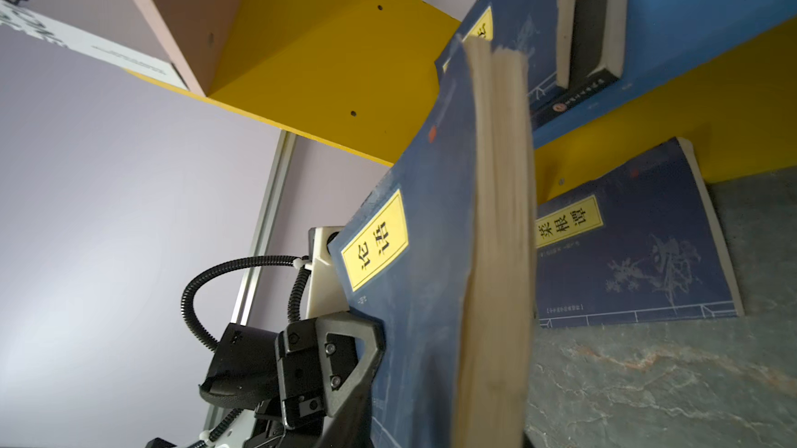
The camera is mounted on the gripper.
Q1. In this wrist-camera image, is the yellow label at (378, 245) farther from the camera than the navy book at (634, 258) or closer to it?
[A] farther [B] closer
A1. B

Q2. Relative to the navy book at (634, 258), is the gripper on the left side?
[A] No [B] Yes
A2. B

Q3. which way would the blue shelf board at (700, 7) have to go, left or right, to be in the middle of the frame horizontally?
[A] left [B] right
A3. A

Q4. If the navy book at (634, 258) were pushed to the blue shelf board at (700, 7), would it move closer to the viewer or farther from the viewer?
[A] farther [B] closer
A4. B

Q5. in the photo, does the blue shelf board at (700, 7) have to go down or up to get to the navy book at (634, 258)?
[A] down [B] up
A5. A

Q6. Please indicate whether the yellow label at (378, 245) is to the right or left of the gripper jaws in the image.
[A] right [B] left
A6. B

